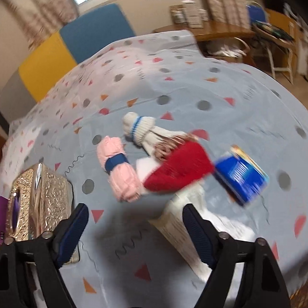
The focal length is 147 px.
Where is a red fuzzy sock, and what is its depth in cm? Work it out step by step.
Position in the image: (181, 169)
Endpoints: (167, 157), (185, 187)
Apparent size = sqrt((185 - 167)^2 + (187 - 157)^2) = 35 px
Real size ≈ 4.3 cm
Distance from the camera = focal length * real size / apparent size = 147 * 4.3 / 35 = 18.1 cm
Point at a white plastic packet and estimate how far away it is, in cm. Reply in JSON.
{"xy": [175, 223], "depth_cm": 16.1}
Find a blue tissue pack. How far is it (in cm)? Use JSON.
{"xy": [241, 177], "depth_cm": 15.3}
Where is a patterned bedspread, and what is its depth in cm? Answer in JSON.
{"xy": [186, 76], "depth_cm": 32.4}
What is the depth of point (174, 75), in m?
0.337
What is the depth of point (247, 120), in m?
0.206
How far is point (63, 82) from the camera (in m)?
0.675
